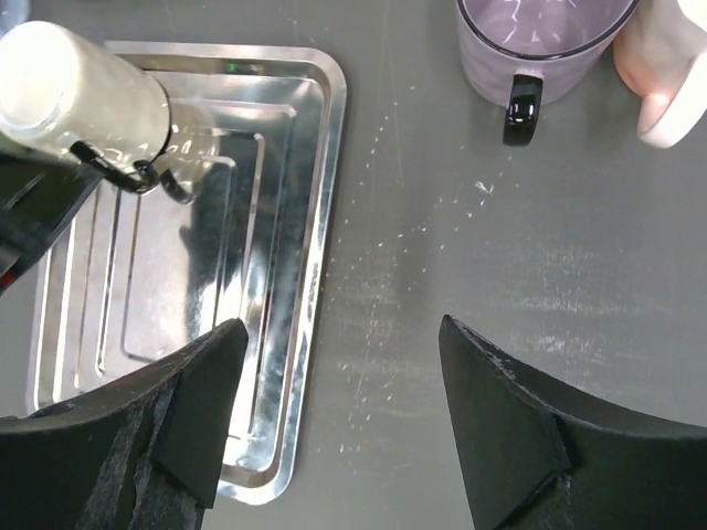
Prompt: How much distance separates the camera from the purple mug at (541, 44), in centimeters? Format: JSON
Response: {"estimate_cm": 28.6}

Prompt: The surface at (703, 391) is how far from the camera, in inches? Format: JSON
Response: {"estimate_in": 10.6}

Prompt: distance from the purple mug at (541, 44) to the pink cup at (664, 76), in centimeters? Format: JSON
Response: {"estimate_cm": 8.5}

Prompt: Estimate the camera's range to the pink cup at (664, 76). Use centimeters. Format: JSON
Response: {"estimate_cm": 22.8}

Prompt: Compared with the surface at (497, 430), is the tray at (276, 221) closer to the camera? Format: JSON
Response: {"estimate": false}

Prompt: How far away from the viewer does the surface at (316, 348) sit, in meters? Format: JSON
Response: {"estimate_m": 0.328}

